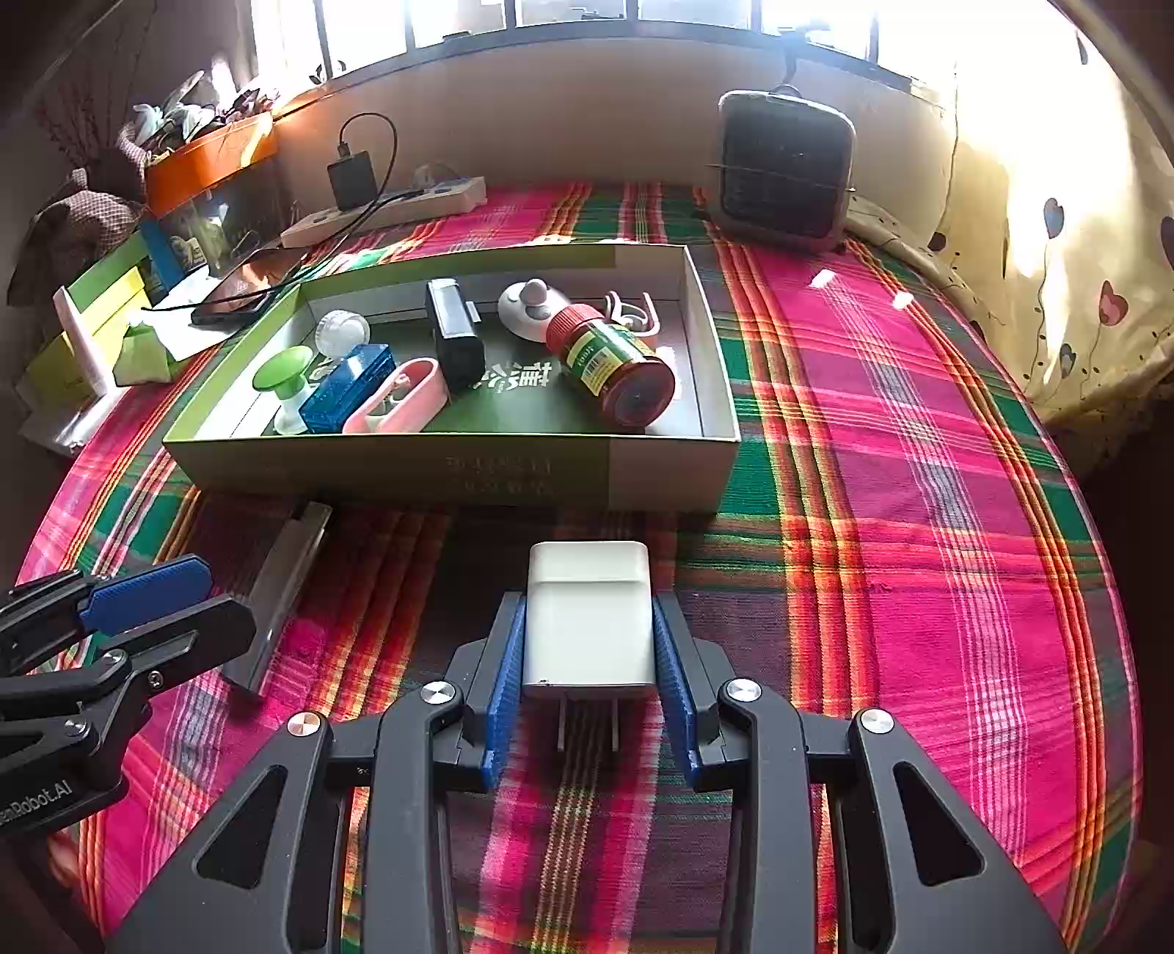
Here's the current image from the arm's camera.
Would the red spice jar have to shift left in the image to move horizontally toward the power strip?
A: no
B: yes
B: yes

Suppose someone at the camera is told the red spice jar is leftward of the power strip. Were they told the truth?
A: yes
B: no
B: no

Which of the power strip or the red spice jar could the wrist camera touch with a shorter straight move?
A: the red spice jar
B: the power strip
A: the red spice jar

If something moved straight from the lens to each object at the same pace, which trip, to the power strip or the red spice jar, would be slower?
A: the red spice jar
B: the power strip
B: the power strip

